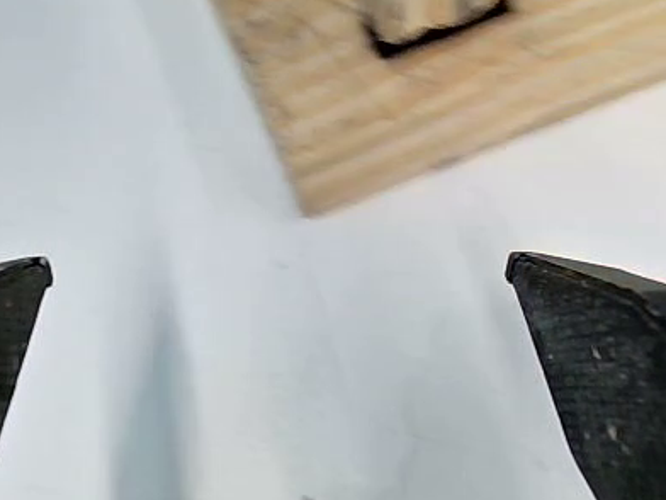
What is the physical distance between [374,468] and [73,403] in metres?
0.075

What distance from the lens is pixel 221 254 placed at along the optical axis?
0.139m

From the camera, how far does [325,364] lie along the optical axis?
126 millimetres

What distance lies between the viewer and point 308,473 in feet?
0.380

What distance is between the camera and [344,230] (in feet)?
0.459

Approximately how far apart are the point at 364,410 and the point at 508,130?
84 mm

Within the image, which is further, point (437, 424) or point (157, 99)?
point (157, 99)

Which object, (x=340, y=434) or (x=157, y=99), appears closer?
(x=340, y=434)

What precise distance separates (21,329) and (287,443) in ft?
0.210

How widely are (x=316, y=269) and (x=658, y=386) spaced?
0.082 metres

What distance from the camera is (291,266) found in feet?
0.447

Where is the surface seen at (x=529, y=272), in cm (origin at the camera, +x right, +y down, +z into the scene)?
(3.5, 0.4, 9.7)

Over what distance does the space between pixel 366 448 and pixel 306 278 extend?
4.4cm

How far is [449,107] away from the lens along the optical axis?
14.3cm

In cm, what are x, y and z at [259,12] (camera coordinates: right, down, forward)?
(-2.3, -7.2, 15.6)

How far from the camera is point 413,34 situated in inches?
5.49

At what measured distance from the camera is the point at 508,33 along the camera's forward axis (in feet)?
0.483

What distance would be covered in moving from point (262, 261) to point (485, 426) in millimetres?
66

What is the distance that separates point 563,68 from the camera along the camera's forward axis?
148 mm

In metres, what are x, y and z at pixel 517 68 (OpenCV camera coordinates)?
(0.049, -0.048, 0.146)
